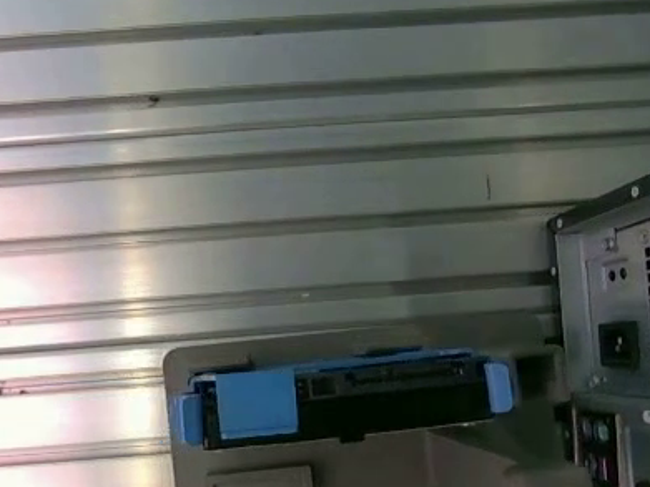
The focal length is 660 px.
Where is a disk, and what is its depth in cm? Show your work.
Position in the image: (354, 396)
Edges: (175, 417), (514, 381)
Size in pixels = √((514 − 175)² + (417 − 381)²) = 341 px
Real size ≈ 11.2 cm
Distance from the camera = focal length × real size ÷ size in pixels = 660 × 11.2 ÷ 341 = 21.7 cm
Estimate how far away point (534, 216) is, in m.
0.387
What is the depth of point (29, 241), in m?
0.382
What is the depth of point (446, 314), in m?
0.383
